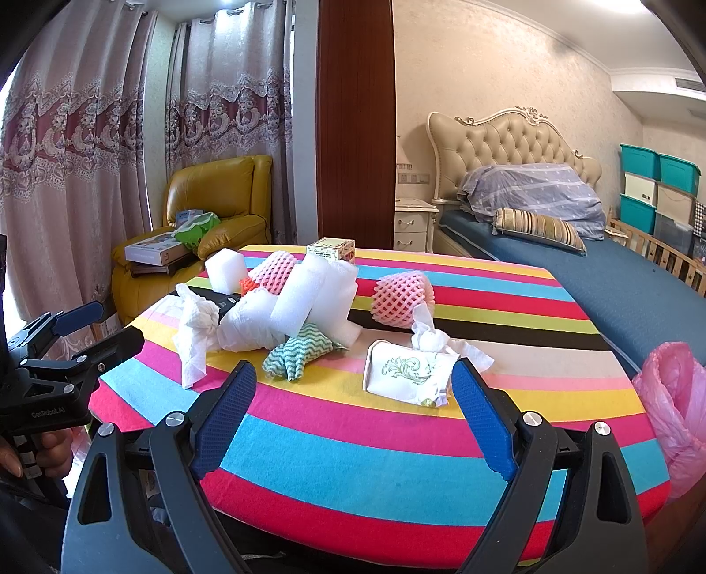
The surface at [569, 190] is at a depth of 1.40 m.
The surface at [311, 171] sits 1.54 m from the camera.
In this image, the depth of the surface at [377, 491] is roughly 0.16 m.
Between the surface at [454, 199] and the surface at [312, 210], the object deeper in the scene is the surface at [454, 199].
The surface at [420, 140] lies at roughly 1.82 m from the camera.
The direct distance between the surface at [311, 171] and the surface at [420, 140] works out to 0.92 m.
